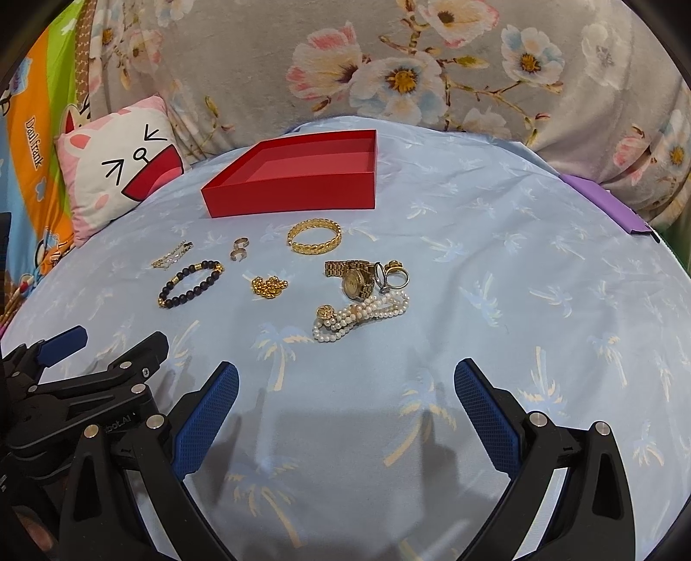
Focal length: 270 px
(1) How far back from the surface at (263, 505) is the surface at (388, 139) along the optical axis in cm?
Solution: 38.8 cm
(2) Quick check: how far is the surface at (187, 132) from the surface at (388, 139) in cm?
Solution: 57.6 cm
(3) Please verify whether the lens is less than 30 cm from the surface at (187, 132). Return a boolean.
Solution: false
(4) If I'm looking through this camera, how far away is the surface at (560, 283) in cm?
Solution: 20.0 cm
(5) The surface at (371, 111) — depth in cm?
Solution: 52.4 cm
(6) checking depth order, the surface at (336, 494) or the surface at (157, 352) nearer the camera?
Solution: the surface at (336, 494)
(7) Quick check: how far is the surface at (157, 352) from the surface at (336, 494) in cm?
Solution: 12.7 cm
(8) What is the distance between the surface at (263, 505) and the surface at (371, 111), measured point to point in cm?
Solution: 68.5 cm
